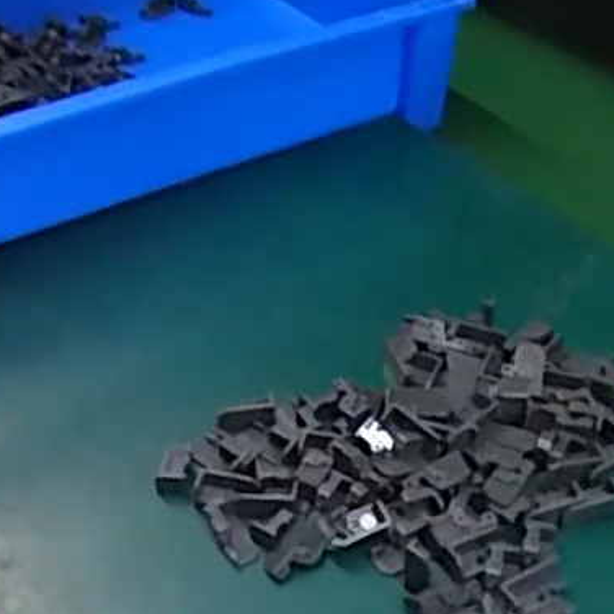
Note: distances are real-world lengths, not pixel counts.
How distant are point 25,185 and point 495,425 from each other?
0.220 m

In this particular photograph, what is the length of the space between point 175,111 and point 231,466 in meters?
0.176

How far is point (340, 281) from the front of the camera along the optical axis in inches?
18.14

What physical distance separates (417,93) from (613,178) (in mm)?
108

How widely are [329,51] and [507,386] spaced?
0.187 metres

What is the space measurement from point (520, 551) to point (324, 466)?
7.0 centimetres

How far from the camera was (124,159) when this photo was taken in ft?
1.520

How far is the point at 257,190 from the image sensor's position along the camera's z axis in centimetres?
49.7

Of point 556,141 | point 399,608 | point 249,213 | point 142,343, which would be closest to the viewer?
point 399,608

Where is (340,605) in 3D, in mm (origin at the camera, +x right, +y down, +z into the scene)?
(11, 94, 327)

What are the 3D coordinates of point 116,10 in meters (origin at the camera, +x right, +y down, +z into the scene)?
(-0.112, -0.173, 0.621)

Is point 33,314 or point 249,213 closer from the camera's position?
point 33,314

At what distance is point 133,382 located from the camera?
41.6cm

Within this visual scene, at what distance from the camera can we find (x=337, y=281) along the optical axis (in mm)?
462

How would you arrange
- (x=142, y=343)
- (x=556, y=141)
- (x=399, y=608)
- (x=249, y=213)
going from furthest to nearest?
1. (x=556, y=141)
2. (x=249, y=213)
3. (x=142, y=343)
4. (x=399, y=608)

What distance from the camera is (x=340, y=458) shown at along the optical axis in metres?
0.352

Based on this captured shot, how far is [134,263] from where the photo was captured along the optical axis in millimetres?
463

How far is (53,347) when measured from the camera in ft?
1.408

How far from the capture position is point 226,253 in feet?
1.542

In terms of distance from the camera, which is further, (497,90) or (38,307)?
(497,90)

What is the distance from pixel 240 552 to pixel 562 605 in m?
0.101

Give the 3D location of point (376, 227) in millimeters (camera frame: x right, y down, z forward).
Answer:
(31, -35, 482)

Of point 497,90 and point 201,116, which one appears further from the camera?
point 497,90
